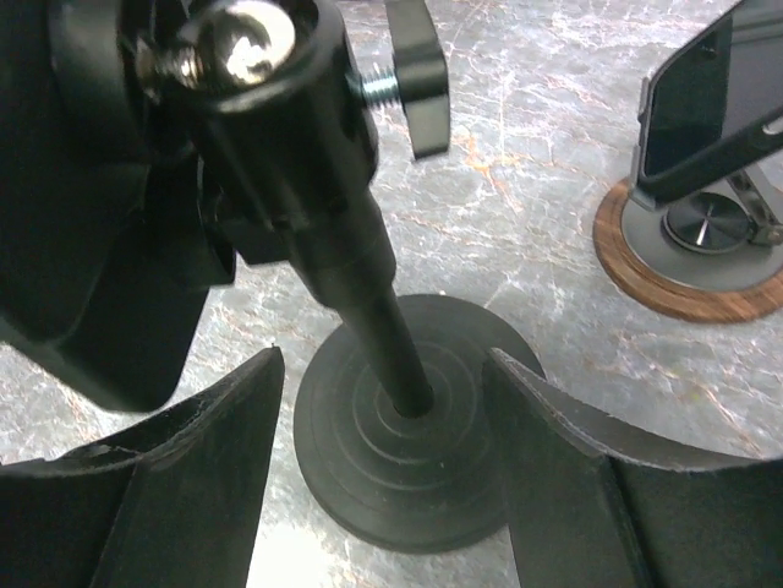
Prompt: Need the left-right offset of the phone stand located at (700, 260) wrt the fingertips.
Response: 14.4 centimeters to the right

Prompt: Camera view: the wooden disc located at (678, 300) left or right of the gripper?
Response: right

Prompt: Approach-axis distance from fingertips to the wooden disc located at (678, 300), please.
Response: approximately 5.3 centimeters

Prompt: Distance the end effector must still advance to draw even with the phone stand located at (700, 260)?
Response: approximately 7.0 centimeters

